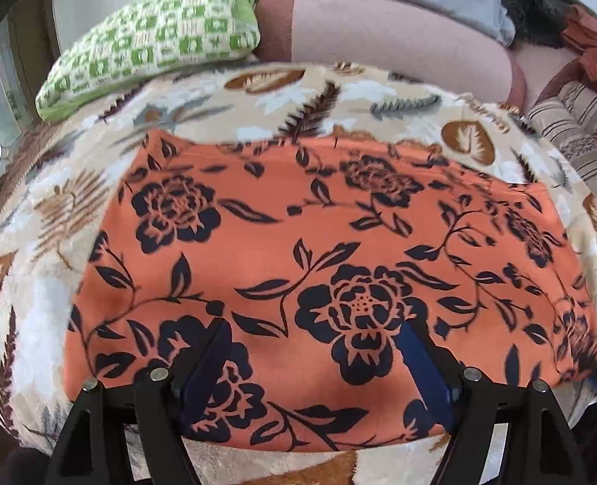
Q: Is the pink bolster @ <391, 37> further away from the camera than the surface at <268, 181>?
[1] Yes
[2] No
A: [1] Yes
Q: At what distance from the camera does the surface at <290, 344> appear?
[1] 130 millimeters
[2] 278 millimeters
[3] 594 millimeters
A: [1] 130 millimeters
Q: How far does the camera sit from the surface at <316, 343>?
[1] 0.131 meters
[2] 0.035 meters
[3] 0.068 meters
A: [1] 0.131 meters
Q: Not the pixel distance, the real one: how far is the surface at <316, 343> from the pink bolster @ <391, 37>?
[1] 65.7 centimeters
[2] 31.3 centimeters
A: [1] 65.7 centimeters
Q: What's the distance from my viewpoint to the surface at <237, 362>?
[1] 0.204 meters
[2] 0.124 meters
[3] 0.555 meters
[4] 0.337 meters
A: [2] 0.124 meters
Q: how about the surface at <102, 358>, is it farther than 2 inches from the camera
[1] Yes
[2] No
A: [1] Yes
